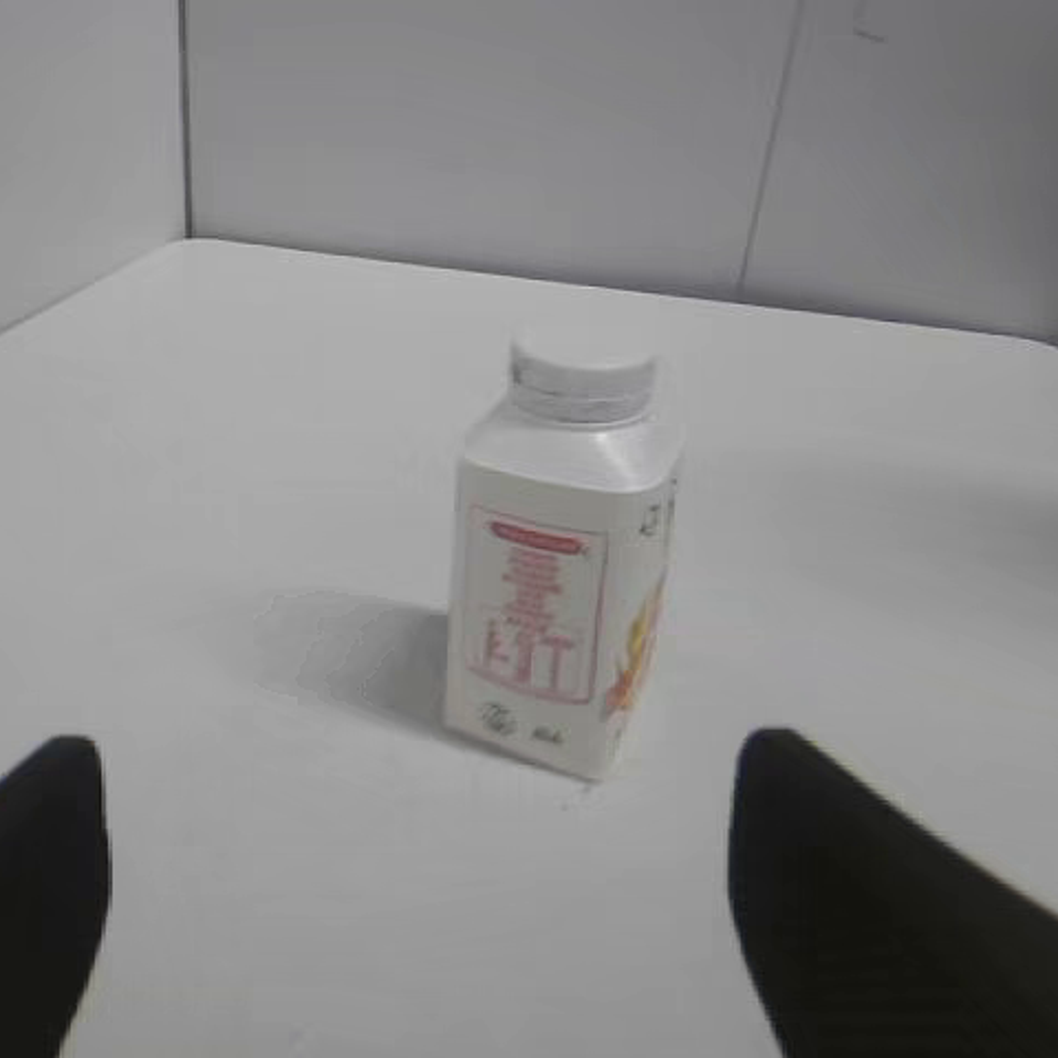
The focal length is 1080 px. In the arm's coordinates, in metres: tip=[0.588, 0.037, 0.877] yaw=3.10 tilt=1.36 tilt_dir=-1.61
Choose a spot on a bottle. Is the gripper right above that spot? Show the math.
Bottle: at (565, 563)
Where the gripper would land: below the image
Offset right in the image ~ 0.049 m
Offset up in the image ~ 0.187 m
Image right, in the arm's axes = (cos(yaw), sin(yaw)) = (cos(3.10), sin(3.10)) = (-0.999, 0.042)
Image up, in the arm's axes = (-sin(yaw), cos(yaw)) = (-0.042, -0.999)
Move = offset right * image right + offset up * image up = 0.049 * (-0.999, 0.042) + 0.187 * (-0.042, -0.999) = (-0.057, -0.185) m
Goal = tip + move = (0.588, 0.037) + (-0.057, -0.185) = (0.531, -0.148) m
Distance to move = sqrt((-0.057)**2 + (-0.185)**2) = 0.194 m
Lined up (within 0.02 m)? 0.194 >= 0.02, so no
